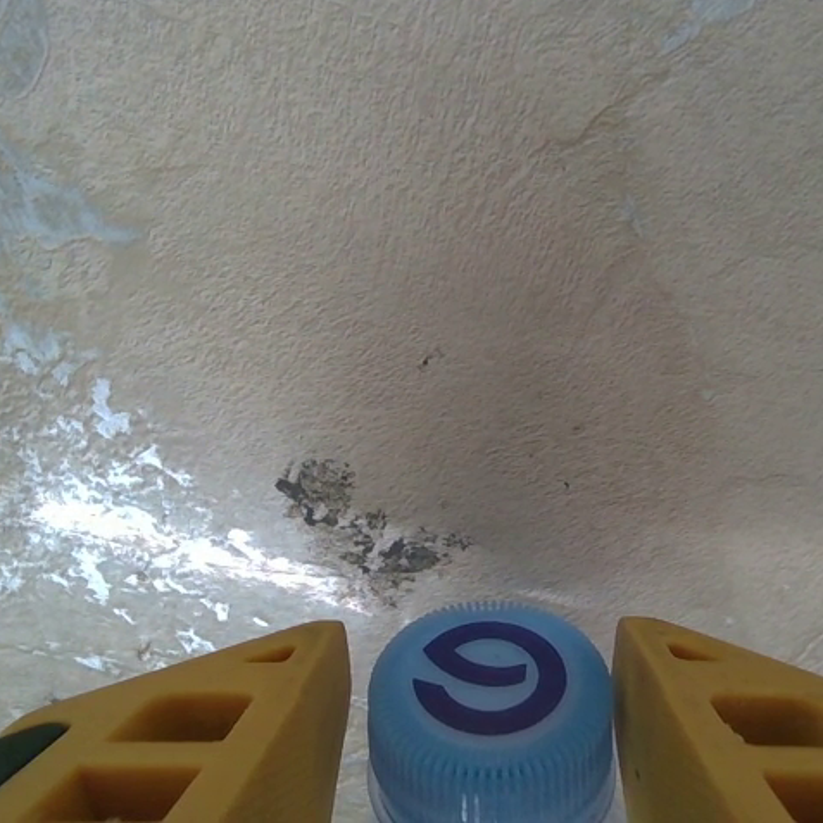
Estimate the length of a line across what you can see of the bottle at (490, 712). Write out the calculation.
True size ~ 2.9 cm
Endpoints: (368, 712), (611, 712)
Size in the image = 611 - 368 = 243 px
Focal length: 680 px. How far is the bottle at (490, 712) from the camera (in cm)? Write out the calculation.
Distance = focal length * true size / size in the image = 680 * 2.9 / 243 = 8.1 cm
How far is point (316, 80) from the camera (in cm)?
8.7
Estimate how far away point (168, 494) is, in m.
0.109
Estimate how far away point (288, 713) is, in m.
0.067
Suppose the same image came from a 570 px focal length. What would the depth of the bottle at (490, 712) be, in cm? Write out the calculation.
Distance = focal length * true size / size in the image = 570 * 2.9 / 243 = 6.8 cm
